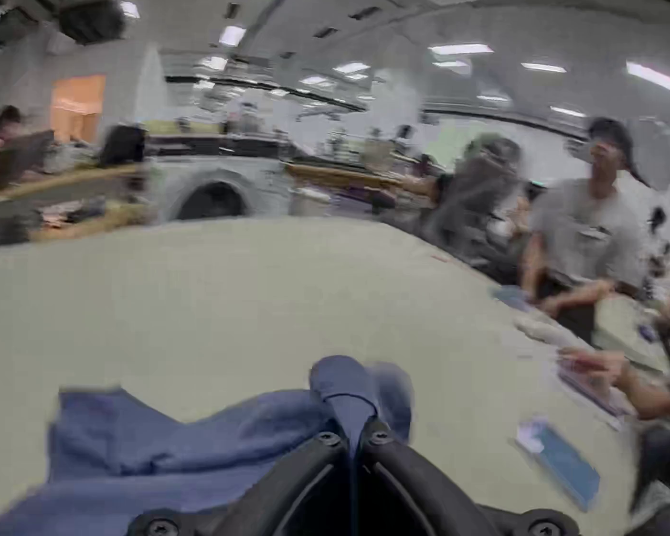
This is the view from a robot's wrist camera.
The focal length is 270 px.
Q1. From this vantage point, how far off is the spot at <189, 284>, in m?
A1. The depth is 0.443 meters.

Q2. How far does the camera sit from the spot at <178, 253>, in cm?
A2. Depth: 55.9 centimeters.

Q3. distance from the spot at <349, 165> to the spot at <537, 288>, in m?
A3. ~1.088 meters

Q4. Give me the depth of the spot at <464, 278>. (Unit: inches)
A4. 28.2 inches.

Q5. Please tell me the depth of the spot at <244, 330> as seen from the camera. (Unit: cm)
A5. Maybe 35.7 centimeters.

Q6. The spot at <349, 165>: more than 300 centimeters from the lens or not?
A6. Nope.

